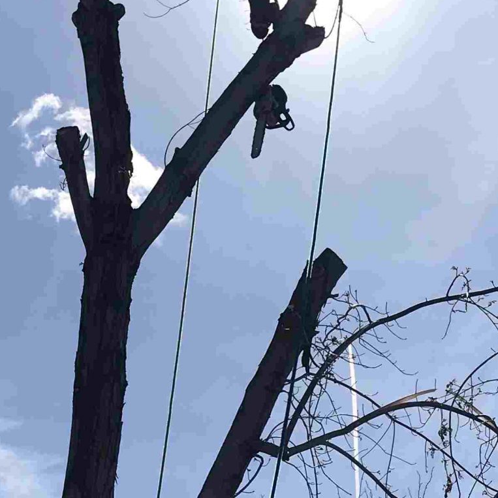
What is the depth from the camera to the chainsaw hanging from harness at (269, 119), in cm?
643.8
